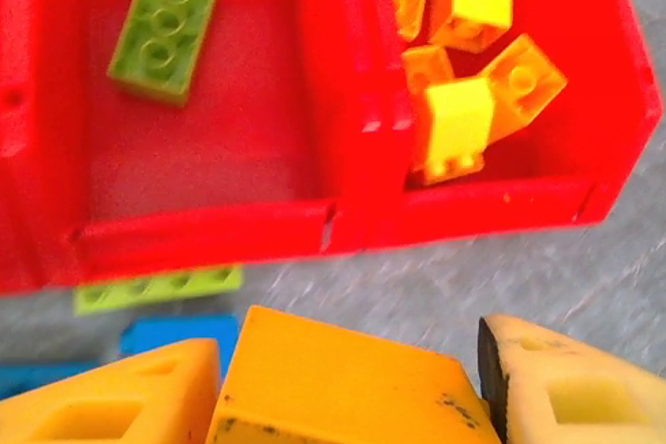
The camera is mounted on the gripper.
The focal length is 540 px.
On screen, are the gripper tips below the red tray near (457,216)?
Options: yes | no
yes
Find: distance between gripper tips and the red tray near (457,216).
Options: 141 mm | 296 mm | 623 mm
141 mm
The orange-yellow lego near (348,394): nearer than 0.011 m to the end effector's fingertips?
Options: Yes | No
No
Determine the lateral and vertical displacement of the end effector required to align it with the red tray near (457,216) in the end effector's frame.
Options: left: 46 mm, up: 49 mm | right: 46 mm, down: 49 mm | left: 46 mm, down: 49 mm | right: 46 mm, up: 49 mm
right: 46 mm, down: 49 mm
